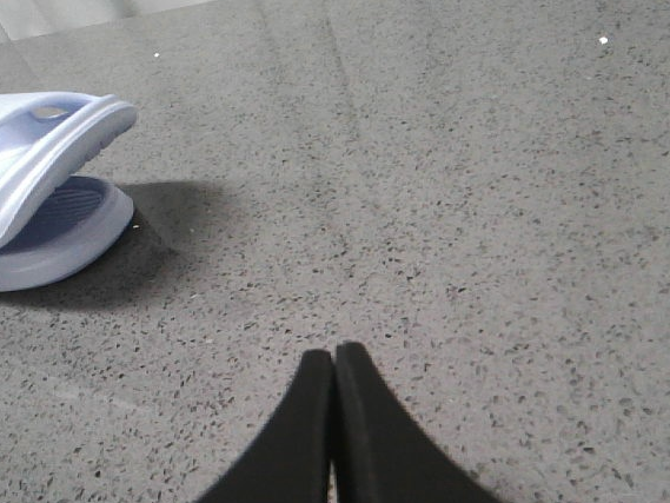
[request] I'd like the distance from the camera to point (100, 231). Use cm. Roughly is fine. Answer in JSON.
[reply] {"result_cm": 31}
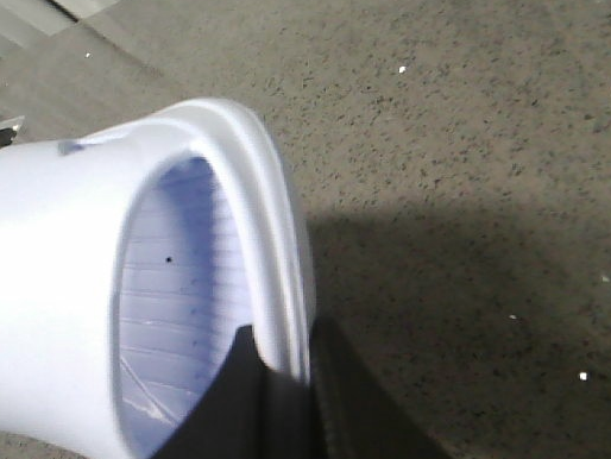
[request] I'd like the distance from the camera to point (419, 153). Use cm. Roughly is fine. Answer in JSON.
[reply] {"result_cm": 32}
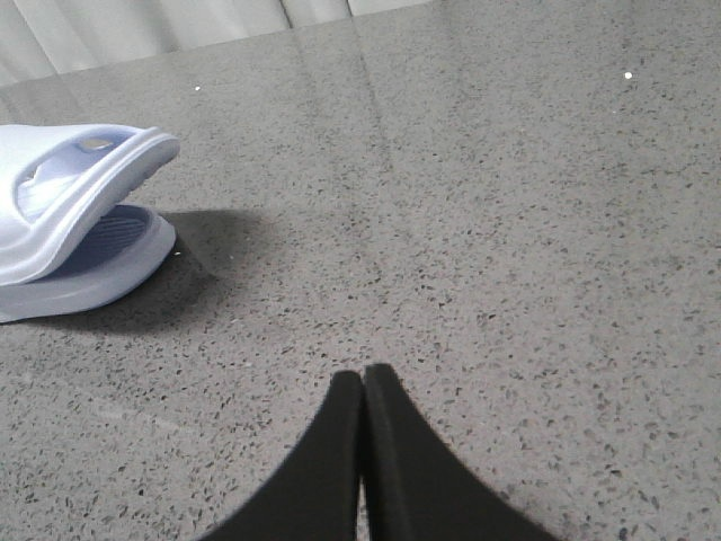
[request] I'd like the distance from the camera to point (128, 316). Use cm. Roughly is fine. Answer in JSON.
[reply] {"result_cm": 30}
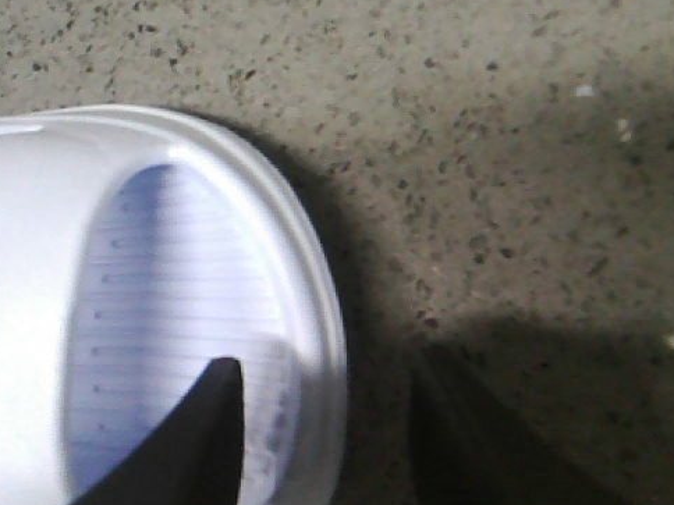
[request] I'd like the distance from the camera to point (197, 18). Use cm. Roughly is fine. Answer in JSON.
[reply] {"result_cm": 18}
